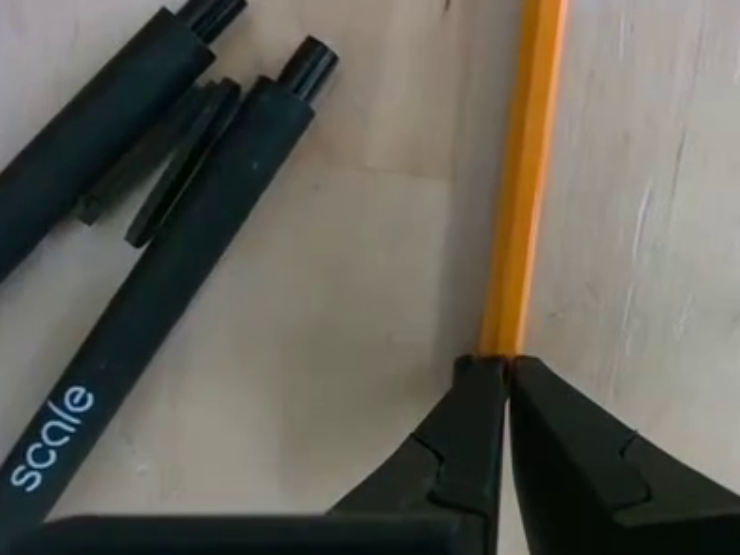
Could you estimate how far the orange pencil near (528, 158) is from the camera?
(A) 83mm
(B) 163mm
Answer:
A
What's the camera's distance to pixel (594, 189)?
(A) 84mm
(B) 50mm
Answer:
A
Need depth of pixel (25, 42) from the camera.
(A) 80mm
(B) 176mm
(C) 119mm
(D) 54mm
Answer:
A
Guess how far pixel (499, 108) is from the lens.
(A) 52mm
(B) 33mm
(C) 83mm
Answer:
C
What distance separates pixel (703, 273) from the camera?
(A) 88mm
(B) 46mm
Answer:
A
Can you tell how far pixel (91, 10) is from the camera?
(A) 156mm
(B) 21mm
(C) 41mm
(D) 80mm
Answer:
D
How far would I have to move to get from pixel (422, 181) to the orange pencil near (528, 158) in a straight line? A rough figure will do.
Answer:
15mm
